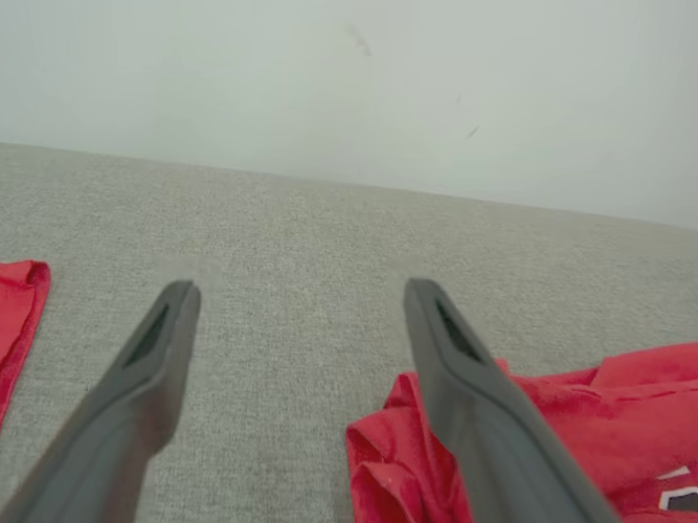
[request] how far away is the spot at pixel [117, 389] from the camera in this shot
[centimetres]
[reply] 7.3 cm
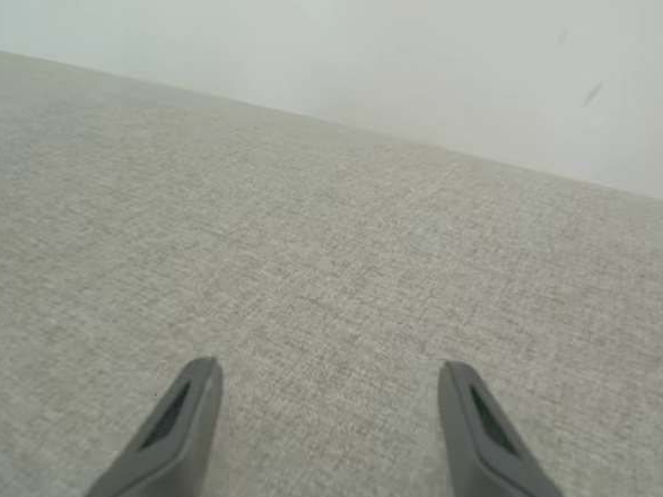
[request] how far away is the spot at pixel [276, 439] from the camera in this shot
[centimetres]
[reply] 10.8 cm
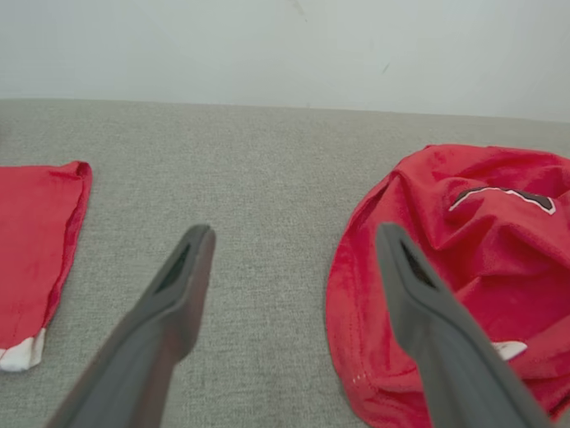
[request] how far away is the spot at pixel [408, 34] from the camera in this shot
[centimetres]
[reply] 62.4 cm
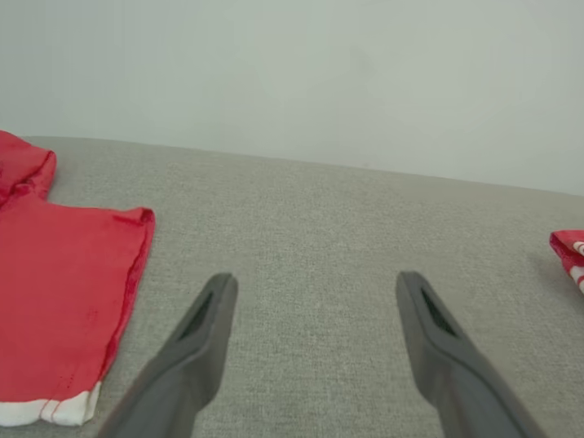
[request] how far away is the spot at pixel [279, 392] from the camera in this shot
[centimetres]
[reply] 18.3 cm
